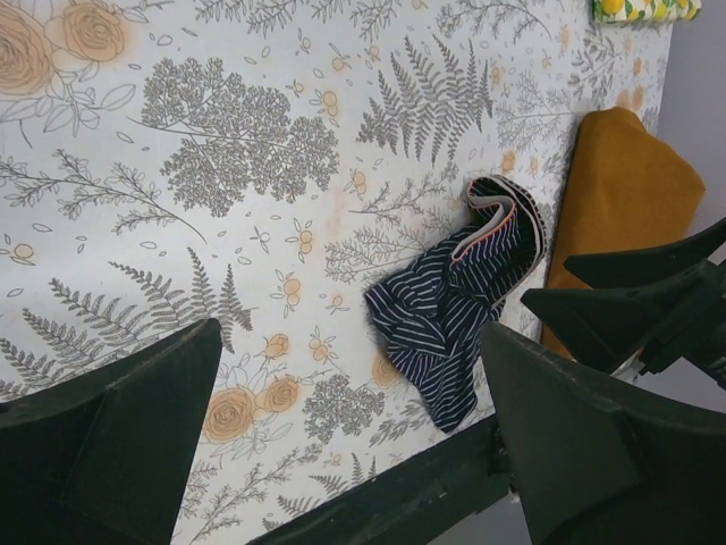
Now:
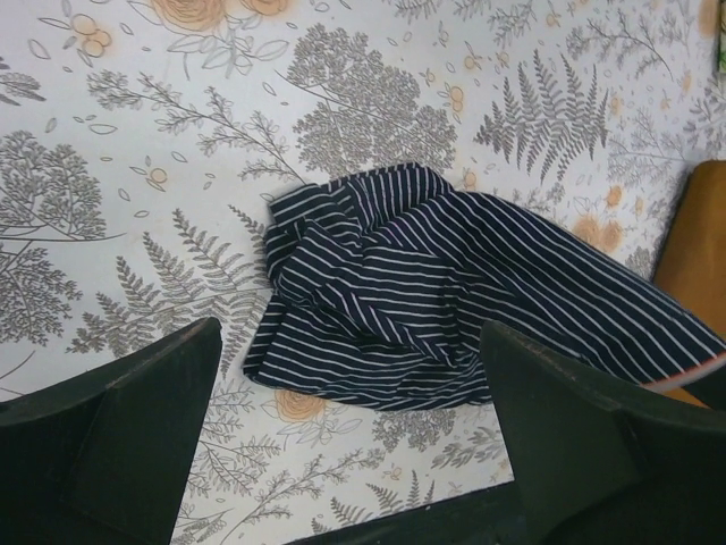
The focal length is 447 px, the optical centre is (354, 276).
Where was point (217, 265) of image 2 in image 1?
[110, 321]
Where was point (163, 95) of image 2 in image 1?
[7, 169]
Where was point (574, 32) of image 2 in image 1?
[443, 10]
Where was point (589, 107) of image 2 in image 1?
[470, 82]
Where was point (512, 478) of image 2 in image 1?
[449, 435]
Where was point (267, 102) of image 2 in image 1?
[126, 151]
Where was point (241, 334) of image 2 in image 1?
hidden
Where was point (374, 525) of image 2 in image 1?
[324, 508]
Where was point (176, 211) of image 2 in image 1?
[52, 281]
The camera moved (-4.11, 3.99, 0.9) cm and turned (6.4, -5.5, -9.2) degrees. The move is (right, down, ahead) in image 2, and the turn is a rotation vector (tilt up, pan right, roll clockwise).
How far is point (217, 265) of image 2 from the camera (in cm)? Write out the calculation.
Same point in image 1: (110, 321)
Lens distortion: small
Corrected for the turn = (110, 321) rotated by (-6.4, 5.5, 9.2) degrees = (153, 333)
Shift in y = 333 - 265 = 68 px
Pixels from centre = 333 - 276 = 57 px
Depth = (focal length * move down - pixels from centre * move ahead) / shift = (447 * 3.99 - 57 * 0.9) / 68 = (1783.53 - 51.3) / 68 = 1732.23 / 68 = 25.5 cm
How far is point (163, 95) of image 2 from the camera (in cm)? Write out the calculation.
Same point in image 1: (7, 169)
Lens distortion: small
Corrected for the turn = (7, 169) rotated by (-6.4, 5.5, 9.2) degrees = (94, 180)
Shift in y = 180 - 95 = 85 px
Pixels from centre = 180 - 276 = -96 px
Depth = (focal length * move down - pixels from centre * move ahead) / shift = (447 * 3.99 - (-96) * 0.9) / 85 = (1783.53 - (-86.4)) / 85 = 1869.93 / 85 = 22.0 cm
